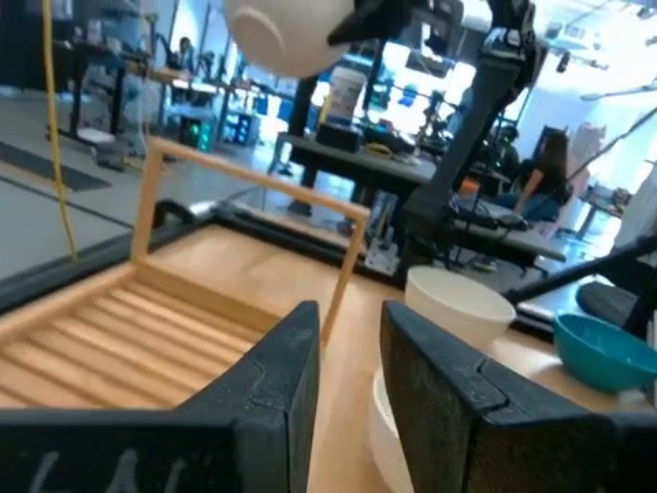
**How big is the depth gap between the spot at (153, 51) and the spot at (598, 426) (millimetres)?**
3837 mm

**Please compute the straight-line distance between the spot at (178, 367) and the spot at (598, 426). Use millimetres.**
398 mm

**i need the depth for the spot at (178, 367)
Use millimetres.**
391 mm

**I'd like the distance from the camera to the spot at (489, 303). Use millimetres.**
640 mm

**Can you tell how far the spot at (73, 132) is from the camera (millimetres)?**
3882 mm

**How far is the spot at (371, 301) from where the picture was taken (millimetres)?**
674 mm

